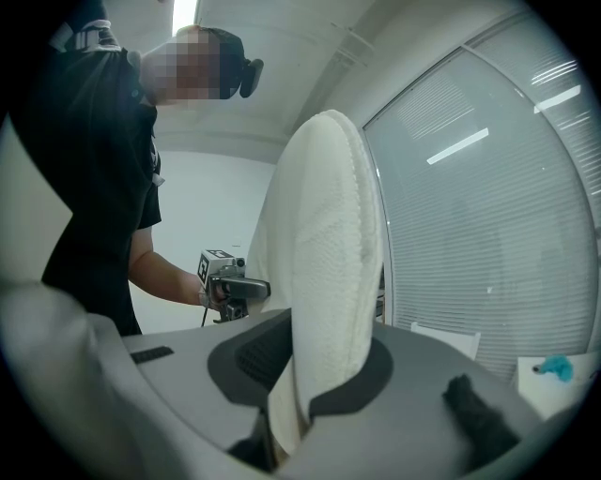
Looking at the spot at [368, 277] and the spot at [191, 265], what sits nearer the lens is the spot at [368, 277].
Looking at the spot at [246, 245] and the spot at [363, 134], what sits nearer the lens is the spot at [363, 134].
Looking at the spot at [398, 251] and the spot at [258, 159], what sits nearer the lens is the spot at [398, 251].
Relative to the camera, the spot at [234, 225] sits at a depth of 55.7 inches.
